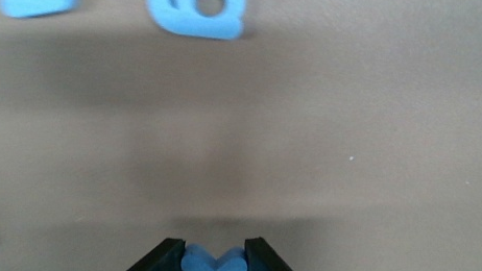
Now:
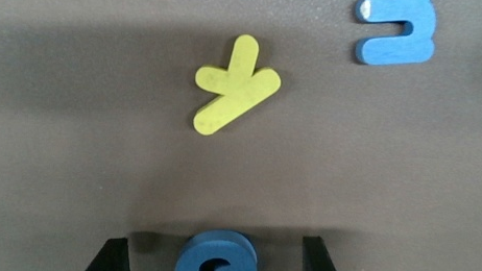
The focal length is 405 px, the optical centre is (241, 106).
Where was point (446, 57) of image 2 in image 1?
[100, 3]
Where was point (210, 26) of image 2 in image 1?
out of view
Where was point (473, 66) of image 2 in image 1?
[129, 9]
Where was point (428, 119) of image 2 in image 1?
[100, 65]
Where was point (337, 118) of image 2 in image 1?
[14, 73]
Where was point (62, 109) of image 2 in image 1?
out of view
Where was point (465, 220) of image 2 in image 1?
[164, 160]
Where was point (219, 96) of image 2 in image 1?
out of view
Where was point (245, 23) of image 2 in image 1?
out of view
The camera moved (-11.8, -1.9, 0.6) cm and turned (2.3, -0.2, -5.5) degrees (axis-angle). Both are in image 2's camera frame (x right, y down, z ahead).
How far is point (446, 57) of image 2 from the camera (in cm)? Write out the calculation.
Same point in image 1: (100, 3)
Lens distortion: small
With the camera's turn undone = (100, 3) rotated by (-2.3, 0.2, 5.5) degrees = (113, 7)
Shift in x = 113 - 446 = -333 px
Pixels from centre = 113 - 241 = -128 px
Depth = (focal length · move right - pixels from centre · move ahead) / shift = (405 · (-11.8) - (-128) · 0.6) / (-333) = (-4779 - (-76.8)) / (-333) = -4702.2 / (-333) = 14.1 cm
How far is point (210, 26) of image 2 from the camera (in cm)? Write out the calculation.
Same point in image 1: out of view, so can't triangulate
Estimated depth ≈ 13.8 cm
